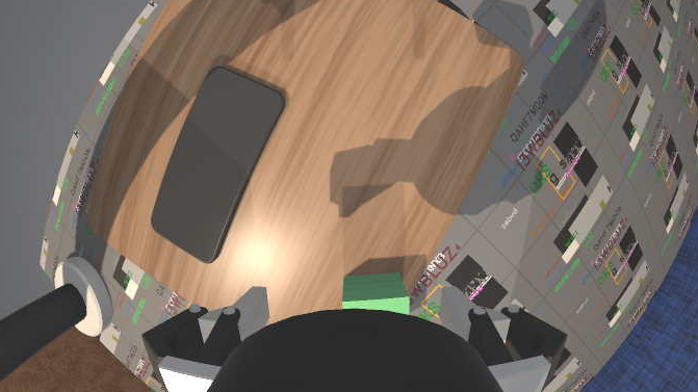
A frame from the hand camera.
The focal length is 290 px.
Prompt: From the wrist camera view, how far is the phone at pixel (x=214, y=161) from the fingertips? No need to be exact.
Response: about 0.14 m

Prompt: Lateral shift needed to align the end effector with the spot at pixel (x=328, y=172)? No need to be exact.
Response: 0.02 m to the left

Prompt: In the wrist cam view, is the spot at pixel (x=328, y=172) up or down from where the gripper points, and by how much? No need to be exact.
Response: 0.06 m up

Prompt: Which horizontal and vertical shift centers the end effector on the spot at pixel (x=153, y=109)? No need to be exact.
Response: 0.17 m to the left / 0.12 m up

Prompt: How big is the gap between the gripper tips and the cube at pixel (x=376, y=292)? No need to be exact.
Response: about 0.06 m

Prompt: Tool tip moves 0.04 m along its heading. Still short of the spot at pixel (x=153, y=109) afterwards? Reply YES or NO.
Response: YES

